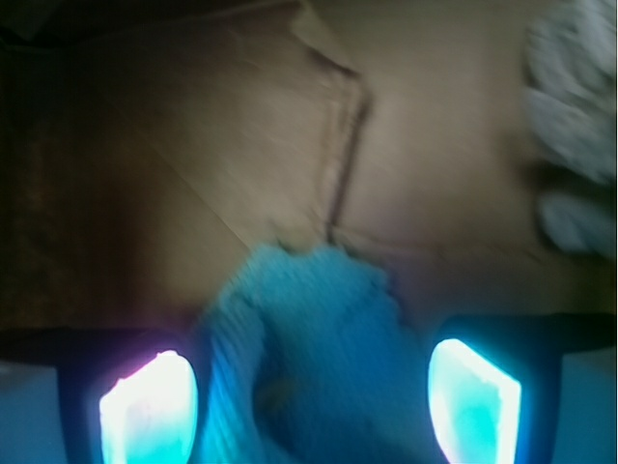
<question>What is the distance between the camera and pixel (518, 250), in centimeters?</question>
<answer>roughly 7.5 centimeters</answer>
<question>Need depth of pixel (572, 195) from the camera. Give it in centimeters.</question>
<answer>roughly 6.7 centimeters</answer>
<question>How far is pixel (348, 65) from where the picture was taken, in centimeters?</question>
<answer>roughly 7.4 centimeters</answer>
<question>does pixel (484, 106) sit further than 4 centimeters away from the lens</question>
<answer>yes</answer>
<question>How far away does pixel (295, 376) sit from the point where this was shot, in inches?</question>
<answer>roughly 3.3 inches</answer>
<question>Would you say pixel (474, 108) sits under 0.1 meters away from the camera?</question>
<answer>yes</answer>
